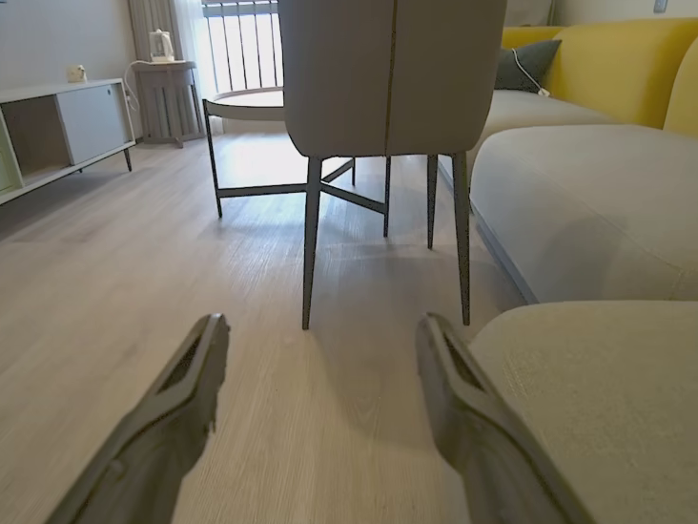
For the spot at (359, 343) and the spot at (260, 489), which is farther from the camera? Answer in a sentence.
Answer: For the spot at (359, 343) versus the spot at (260, 489), the deeper object is the spot at (359, 343).
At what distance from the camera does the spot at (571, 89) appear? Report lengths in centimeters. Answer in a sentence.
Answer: The spot at (571, 89) appears at a camera distance of 211.9 cm.
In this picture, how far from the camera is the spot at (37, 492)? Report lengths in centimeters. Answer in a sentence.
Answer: In camera coordinates, the spot at (37, 492) has a depth of 70.8 cm.
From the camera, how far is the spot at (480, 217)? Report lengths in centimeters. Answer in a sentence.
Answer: The spot at (480, 217) is at a depth of 156.6 cm.
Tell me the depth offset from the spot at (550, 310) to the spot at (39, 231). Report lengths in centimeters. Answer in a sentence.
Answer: From the camera, the spot at (39, 231) is more distant than the spot at (550, 310) by 129.9 cm.
